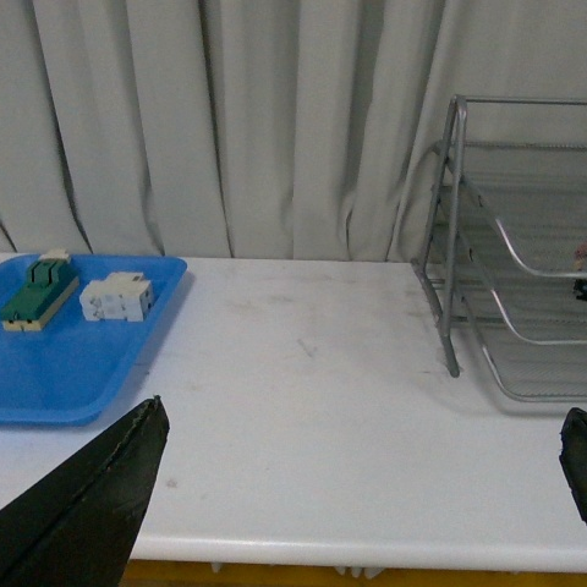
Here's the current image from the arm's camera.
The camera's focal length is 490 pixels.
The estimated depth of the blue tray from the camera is 52.7 cm.
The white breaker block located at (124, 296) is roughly 8.5 cm across.
